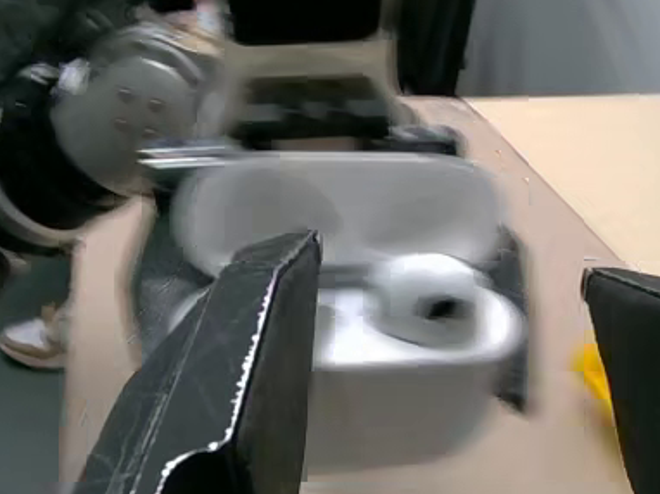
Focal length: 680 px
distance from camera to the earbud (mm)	107
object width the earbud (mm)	17
